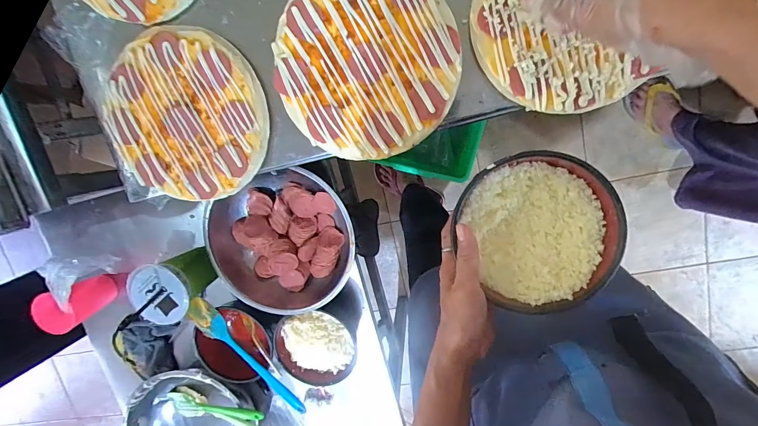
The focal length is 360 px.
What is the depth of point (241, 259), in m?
0.532
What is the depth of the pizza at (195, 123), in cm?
42.9
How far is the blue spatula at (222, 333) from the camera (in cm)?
61.4
